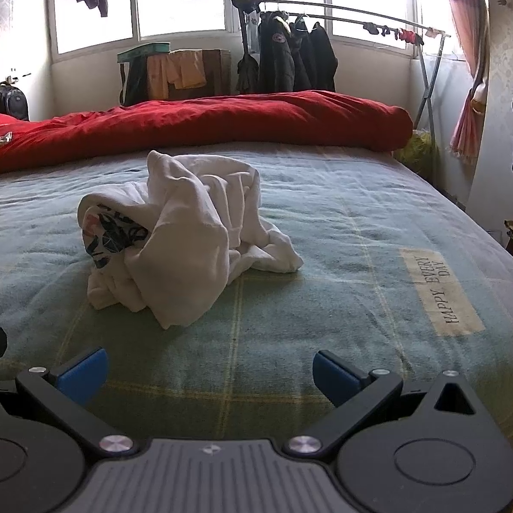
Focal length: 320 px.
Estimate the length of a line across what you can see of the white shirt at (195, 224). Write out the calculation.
Physical size ≈ 21.8 cm
Edges: (88, 279), (260, 192)
Size in pixels = √((260 - 88)² + (279 - 192)²) = 193 px
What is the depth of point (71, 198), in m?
0.572
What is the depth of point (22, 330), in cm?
29.3
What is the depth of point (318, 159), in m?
0.718
